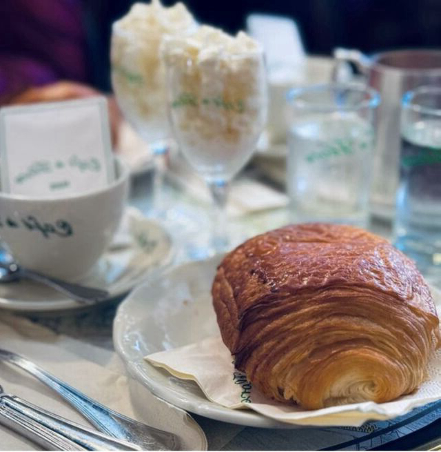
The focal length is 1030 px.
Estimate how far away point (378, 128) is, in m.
0.757
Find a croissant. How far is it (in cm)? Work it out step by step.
Position in the image: (325, 316)
Endpoints: (213, 285), (437, 345)
Apparent span = √((437 − 213)² + (345 − 285)²) = 232 px
True span ≈ 11.5 cm
Distance = focal length × true span / apparent span = 1030 × 11.5 / 232 = 51.1 cm
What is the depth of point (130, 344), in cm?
56.0
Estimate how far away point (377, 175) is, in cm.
76.6
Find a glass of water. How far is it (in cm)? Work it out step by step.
Position in the image: (330, 152)
Endpoints: (329, 221), (333, 83)
Apparent span = √((333 − 329)² + (221 − 83)²) = 138 px
True span ≈ 9.8 cm
Distance = focal length × true span / apparent span = 1030 × 9.8 / 138 = 73.1 cm
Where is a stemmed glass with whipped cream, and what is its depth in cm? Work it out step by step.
Position in the image: (215, 106)
Endpoints: (211, 27), (225, 249)
Apparent span = √((225 − 211)² + (249 − 27)²) = 222 px
True span ≈ 13.8 cm
Distance = focal length × true span / apparent span = 1030 × 13.8 / 222 = 64.0 cm
